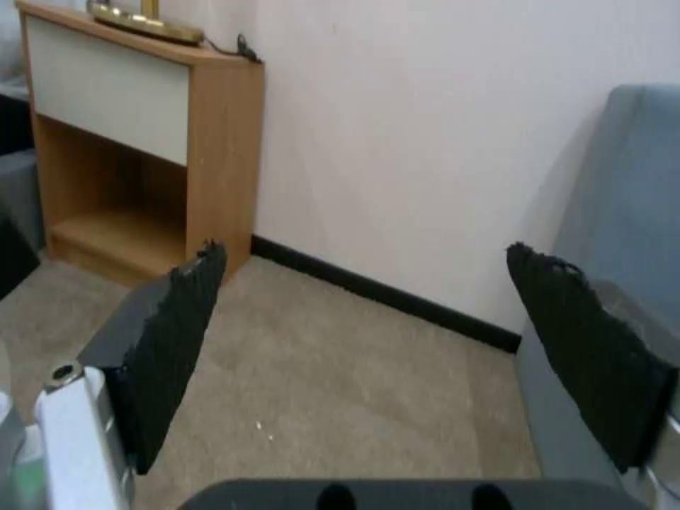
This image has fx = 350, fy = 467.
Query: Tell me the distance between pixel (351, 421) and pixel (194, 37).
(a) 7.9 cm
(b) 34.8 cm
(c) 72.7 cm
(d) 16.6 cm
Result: c
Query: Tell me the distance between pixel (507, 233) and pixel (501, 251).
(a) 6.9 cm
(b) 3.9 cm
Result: b
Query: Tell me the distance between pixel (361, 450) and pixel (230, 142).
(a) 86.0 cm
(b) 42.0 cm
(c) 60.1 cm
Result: c
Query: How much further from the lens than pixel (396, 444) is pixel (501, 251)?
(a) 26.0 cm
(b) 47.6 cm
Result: a
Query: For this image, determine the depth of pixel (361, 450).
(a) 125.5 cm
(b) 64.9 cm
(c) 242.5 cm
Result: b
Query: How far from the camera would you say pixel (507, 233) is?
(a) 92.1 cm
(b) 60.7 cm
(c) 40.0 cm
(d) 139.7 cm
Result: a
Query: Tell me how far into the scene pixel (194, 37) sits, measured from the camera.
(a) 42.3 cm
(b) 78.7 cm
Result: b
